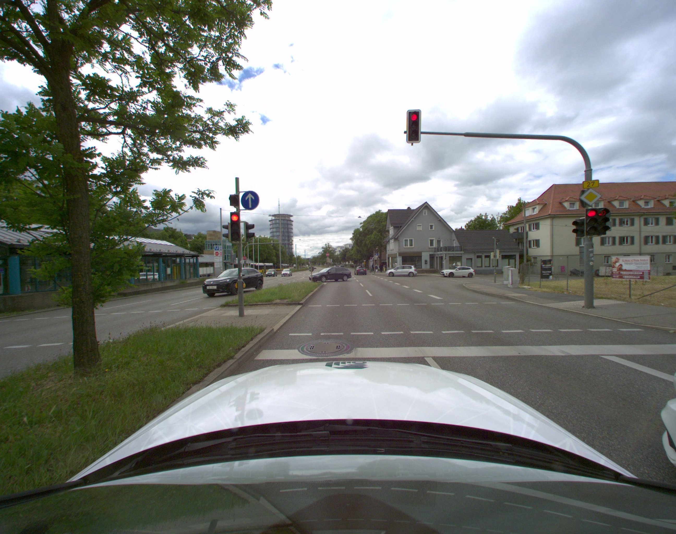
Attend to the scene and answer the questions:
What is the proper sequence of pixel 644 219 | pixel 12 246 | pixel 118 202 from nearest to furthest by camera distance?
1. pixel 118 202
2. pixel 12 246
3. pixel 644 219

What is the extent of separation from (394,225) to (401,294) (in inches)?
1375

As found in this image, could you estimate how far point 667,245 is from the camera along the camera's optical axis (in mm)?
39585

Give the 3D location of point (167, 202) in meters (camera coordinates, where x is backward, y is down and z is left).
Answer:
(-3.50, -0.86, 2.43)

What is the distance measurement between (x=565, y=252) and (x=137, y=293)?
53880 mm

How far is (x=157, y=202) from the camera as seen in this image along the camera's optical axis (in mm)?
3382

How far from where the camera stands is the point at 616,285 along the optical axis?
12.6m

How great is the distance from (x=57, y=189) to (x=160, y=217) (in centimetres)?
106

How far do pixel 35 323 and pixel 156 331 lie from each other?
7001 millimetres

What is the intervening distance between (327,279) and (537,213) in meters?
39.5

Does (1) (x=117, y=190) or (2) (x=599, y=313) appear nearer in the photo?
(1) (x=117, y=190)

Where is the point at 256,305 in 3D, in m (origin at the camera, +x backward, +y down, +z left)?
(-9.84, 1.53, 3.37)

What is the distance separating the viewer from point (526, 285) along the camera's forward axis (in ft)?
51.2

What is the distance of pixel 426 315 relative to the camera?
7.67 metres

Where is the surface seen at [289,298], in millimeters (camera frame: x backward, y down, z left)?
(-10752, 1386, 2259)

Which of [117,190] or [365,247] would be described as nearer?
[117,190]

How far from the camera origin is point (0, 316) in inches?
407

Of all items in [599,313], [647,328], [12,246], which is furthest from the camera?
[12,246]

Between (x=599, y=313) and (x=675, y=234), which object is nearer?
(x=599, y=313)

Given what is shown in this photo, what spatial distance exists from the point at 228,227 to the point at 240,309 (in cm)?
314

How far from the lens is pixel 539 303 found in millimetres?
9543

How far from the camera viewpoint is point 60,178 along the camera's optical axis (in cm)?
264

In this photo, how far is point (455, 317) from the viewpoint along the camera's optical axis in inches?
293
